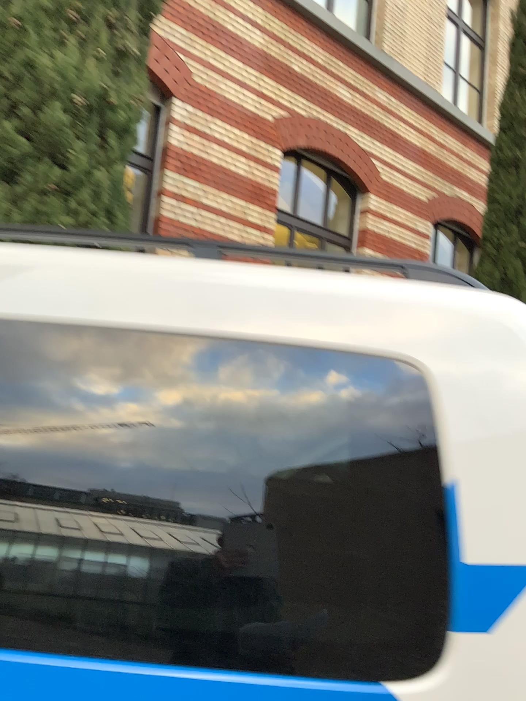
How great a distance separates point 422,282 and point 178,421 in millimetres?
536

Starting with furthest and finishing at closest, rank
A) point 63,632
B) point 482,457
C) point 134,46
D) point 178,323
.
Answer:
point 134,46 → point 178,323 → point 482,457 → point 63,632

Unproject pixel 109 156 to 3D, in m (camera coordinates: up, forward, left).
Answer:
(1.16, 3.63, 0.95)

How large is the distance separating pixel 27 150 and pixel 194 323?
115 inches

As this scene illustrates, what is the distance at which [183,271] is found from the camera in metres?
1.12

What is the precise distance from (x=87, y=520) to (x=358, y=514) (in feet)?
1.44

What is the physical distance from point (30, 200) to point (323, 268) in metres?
2.79

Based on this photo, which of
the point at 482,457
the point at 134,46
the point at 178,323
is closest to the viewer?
the point at 482,457

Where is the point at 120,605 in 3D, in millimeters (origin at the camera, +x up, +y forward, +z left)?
(-421, 934, 227)

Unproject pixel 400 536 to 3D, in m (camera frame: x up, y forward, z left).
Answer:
(-0.31, 0.94, -0.22)

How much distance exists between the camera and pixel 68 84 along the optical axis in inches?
138

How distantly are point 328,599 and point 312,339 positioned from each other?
0.44m

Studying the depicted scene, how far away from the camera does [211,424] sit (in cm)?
97

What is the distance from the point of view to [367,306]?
108 centimetres

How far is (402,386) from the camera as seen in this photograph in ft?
3.40

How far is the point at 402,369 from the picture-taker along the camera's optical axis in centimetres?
106

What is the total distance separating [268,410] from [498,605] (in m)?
0.47

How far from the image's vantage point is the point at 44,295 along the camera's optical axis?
1.09 m

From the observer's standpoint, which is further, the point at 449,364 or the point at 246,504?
the point at 449,364

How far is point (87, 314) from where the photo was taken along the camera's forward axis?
3.49ft

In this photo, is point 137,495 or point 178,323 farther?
point 178,323

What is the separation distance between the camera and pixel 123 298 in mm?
1094

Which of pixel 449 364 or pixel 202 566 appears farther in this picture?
pixel 449 364
